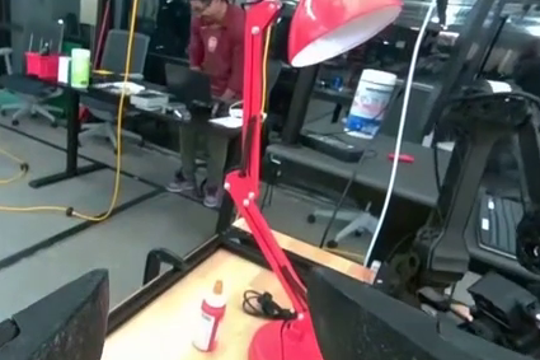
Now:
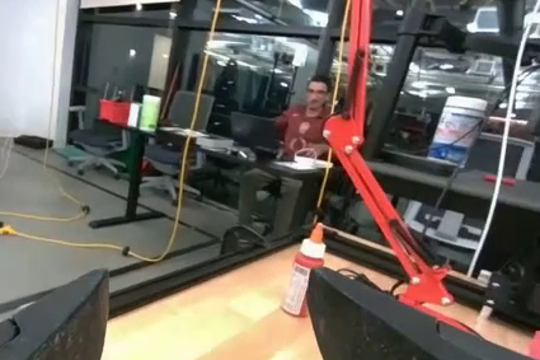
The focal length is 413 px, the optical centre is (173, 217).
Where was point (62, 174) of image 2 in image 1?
out of view
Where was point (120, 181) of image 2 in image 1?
[58, 129]
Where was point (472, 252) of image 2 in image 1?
[370, 239]
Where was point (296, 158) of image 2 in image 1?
[231, 111]
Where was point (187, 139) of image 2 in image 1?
[121, 98]
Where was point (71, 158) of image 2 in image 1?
[4, 106]
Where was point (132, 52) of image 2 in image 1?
out of view
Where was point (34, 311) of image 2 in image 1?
on the gripper
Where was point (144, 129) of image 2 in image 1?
[76, 85]
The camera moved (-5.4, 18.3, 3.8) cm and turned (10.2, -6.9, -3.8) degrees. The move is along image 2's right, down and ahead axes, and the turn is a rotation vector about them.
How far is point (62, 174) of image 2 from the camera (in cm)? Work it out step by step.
Same point in image 1: out of view, so can't triangulate
Estimated depth ≈ 404.2 cm
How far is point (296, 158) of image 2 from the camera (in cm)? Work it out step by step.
Same point in image 1: (231, 111)
Lens distortion: small
Without the rotation = (231, 111) rotated by (-10.2, 6.9, 3.8) degrees = (285, 191)
Parallax in y = 191 - 158 = 33 px
Pixels from centre = 191 - 217 = -26 px
Depth = (focal length · move down - pixels from centre · move ahead) / parallax = (413 · 18.3 - (-26) · 3.8) / 33 = (7557.9 - (-98.8)) / 33 = 7656.7 / 33 = 232.0 cm
